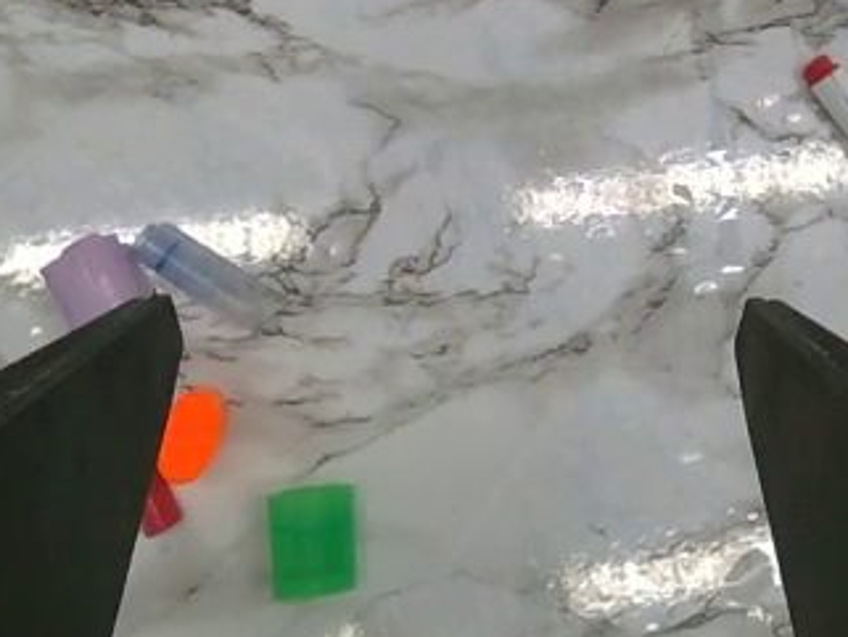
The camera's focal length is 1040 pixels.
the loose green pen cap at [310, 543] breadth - 25 mm
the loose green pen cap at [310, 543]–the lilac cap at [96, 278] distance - 100 mm
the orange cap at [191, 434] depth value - 300 mm
